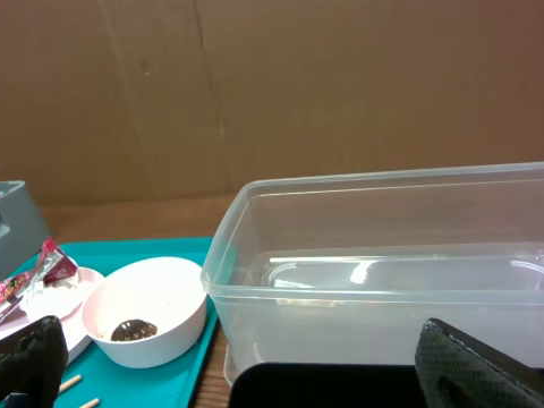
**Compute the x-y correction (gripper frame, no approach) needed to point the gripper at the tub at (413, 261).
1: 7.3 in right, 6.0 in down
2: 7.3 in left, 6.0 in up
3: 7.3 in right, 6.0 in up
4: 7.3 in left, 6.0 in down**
1

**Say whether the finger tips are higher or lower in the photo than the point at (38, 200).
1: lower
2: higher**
1

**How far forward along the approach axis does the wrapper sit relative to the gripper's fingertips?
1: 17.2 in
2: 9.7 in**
2

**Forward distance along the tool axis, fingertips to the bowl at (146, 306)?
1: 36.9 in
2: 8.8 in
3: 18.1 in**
2

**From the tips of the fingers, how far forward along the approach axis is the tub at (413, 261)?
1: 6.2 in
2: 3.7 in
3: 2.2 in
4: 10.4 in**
4

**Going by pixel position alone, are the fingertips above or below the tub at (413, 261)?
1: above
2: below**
2

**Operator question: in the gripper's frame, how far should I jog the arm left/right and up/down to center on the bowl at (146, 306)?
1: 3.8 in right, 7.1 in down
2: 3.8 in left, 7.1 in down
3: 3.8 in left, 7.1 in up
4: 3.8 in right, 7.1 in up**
2

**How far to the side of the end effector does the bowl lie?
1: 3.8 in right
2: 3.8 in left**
2

